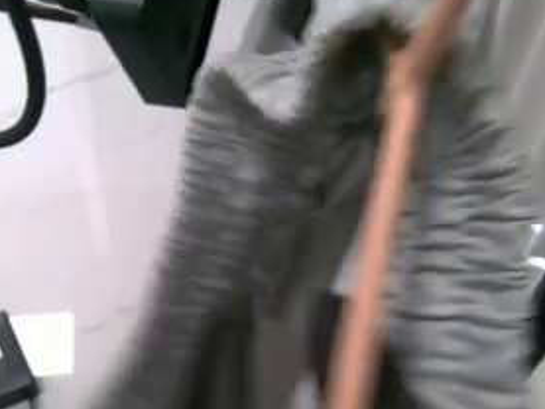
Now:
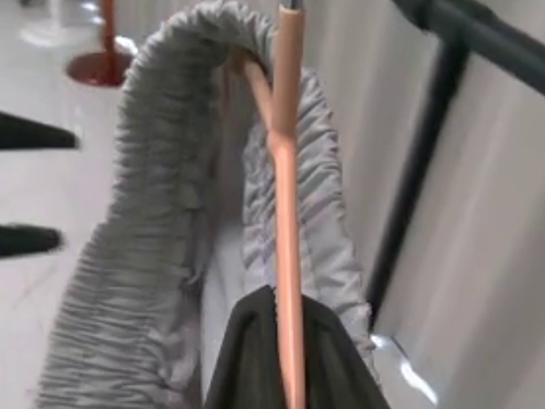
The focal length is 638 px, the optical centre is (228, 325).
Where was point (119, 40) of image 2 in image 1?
out of view
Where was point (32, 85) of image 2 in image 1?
out of view
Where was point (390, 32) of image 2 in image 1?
out of view
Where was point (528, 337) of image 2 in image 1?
out of view
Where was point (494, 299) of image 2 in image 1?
out of view
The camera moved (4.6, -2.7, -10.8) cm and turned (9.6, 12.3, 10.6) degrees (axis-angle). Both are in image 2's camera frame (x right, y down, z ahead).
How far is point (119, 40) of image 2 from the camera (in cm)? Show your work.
In image 1: out of view, so can't triangulate
Depth ≈ 290.4 cm
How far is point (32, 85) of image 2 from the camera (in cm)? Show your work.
In image 1: out of view, so can't triangulate
Depth ≈ 270.6 cm
